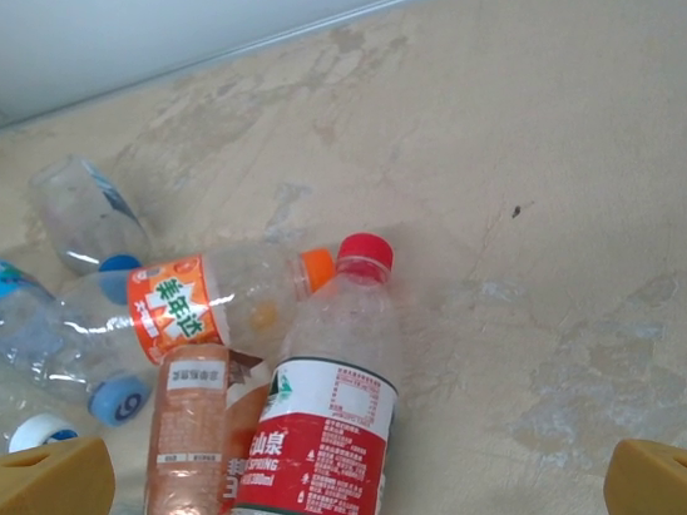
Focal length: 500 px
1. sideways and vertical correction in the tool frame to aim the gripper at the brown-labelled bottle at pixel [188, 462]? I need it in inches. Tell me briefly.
You'd move 3.0 inches to the left and 4.0 inches down.
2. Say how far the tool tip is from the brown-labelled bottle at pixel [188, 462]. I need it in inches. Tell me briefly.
Approximately 6.2 inches.
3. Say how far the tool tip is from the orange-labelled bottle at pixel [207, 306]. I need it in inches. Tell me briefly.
Approximately 7.5 inches.
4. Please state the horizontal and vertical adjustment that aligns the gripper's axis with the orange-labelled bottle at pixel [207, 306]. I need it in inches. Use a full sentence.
Move the gripper 3.2 inches to the left and 2.3 inches down.
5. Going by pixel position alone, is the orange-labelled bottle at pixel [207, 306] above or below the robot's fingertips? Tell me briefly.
In the image, the orange-labelled bottle at pixel [207, 306] is above the robot's fingertips.
